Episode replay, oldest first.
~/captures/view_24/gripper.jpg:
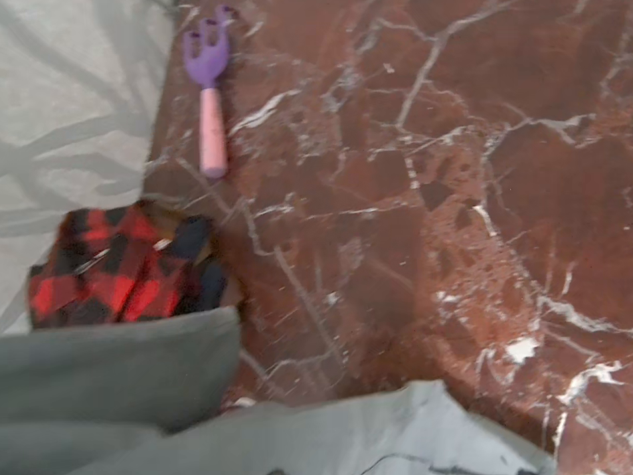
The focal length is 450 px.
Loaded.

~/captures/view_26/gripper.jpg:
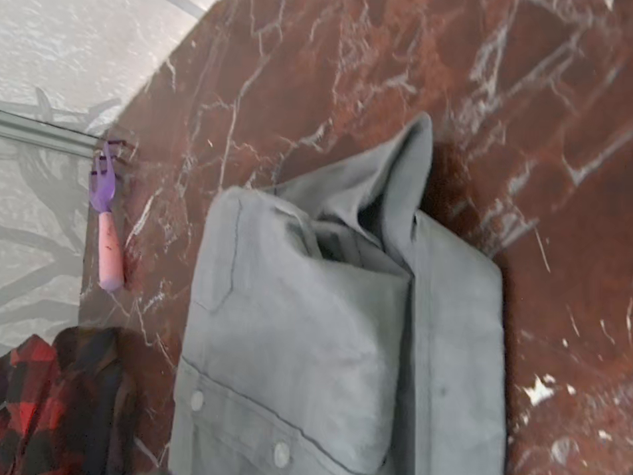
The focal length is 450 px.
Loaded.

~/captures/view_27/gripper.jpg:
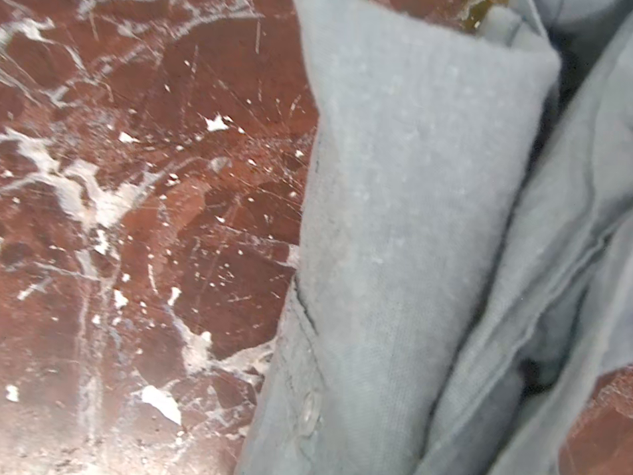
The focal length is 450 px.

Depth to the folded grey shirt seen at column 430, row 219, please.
0.08 m
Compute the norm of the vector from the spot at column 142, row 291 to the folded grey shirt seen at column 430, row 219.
0.23 m
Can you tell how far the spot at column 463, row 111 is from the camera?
0.08 m
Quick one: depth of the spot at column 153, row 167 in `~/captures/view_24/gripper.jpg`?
0.66 m
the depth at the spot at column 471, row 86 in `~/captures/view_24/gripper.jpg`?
0.34 m
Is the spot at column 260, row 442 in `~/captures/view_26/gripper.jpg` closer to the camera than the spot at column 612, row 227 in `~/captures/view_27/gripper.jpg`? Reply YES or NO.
NO
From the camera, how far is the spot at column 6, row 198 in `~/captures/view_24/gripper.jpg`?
0.65 m
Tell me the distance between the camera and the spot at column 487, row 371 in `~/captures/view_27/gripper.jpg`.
0.08 m
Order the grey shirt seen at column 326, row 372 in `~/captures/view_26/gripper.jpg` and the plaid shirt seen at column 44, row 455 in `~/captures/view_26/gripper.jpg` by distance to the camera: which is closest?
the grey shirt
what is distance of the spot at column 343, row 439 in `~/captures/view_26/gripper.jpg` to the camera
0.20 m
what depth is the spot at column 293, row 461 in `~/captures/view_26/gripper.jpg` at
0.23 m
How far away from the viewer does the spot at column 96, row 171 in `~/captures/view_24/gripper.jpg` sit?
0.71 m
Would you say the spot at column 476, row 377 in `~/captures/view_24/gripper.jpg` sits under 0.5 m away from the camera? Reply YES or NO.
YES
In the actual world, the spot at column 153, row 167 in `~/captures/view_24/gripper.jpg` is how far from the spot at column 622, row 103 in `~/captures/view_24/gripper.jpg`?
0.57 m
